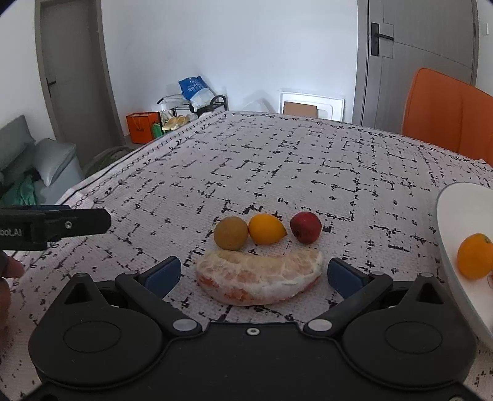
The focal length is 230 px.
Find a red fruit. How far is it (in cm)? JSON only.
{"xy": [305, 227], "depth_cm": 16.5}
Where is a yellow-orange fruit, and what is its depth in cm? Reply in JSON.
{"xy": [266, 229], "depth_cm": 16.7}
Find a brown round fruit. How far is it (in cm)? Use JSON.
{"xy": [231, 232], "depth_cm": 16.5}
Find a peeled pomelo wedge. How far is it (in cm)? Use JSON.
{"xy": [260, 277], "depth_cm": 13.1}
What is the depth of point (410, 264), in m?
0.145
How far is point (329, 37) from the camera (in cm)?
115.1
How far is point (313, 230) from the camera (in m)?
0.164
